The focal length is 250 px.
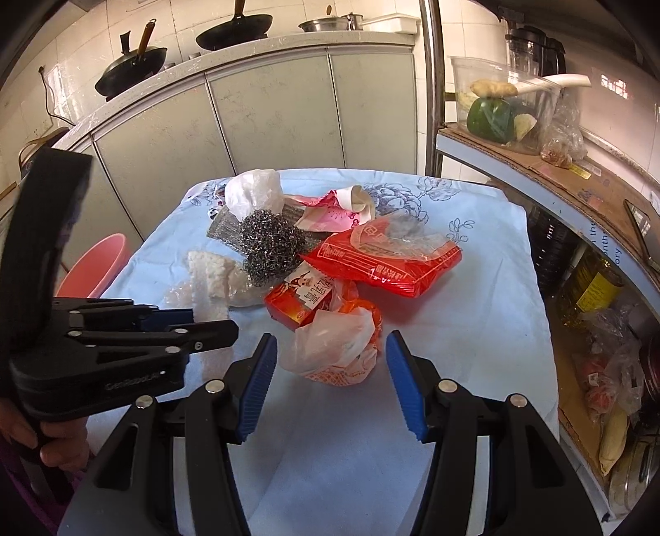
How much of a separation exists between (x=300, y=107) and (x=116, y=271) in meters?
0.707

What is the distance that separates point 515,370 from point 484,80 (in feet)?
1.424

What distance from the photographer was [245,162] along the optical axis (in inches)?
28.90

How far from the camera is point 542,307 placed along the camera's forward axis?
0.518 ft

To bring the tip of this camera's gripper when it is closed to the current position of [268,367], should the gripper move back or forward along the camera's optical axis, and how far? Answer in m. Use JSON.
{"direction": "back", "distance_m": 0.027}

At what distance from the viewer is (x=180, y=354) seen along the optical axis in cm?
9.3

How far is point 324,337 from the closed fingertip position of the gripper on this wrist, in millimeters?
6

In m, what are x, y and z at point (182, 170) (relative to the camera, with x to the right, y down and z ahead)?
(-0.461, -0.316, 0.646)

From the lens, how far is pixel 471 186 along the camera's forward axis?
0.281 metres

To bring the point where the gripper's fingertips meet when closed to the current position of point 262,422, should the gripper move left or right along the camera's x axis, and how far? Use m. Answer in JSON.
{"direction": "left", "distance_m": 0.048}

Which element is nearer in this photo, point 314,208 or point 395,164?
point 314,208

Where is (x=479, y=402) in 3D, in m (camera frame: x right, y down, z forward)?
(0.052, 0.046, 0.070)

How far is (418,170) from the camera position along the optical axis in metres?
1.080

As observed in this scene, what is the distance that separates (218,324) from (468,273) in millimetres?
210

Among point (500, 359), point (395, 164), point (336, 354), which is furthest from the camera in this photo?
point (395, 164)

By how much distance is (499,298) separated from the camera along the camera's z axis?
0.596 ft

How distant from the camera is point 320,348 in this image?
0.126 meters

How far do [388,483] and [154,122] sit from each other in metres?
0.875

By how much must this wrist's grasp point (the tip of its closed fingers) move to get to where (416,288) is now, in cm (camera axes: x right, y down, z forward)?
(4.9, -2.7, 1.4)

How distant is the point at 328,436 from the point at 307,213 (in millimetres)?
192

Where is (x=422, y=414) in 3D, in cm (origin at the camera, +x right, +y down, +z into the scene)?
(2.9, 4.6, 6.8)

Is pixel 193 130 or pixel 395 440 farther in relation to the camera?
pixel 193 130

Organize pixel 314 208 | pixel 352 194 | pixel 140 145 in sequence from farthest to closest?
pixel 140 145
pixel 314 208
pixel 352 194

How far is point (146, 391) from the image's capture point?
0.235 feet

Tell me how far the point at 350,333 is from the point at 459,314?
0.107 metres

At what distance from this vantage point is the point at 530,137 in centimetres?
29.9

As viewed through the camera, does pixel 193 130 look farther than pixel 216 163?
No
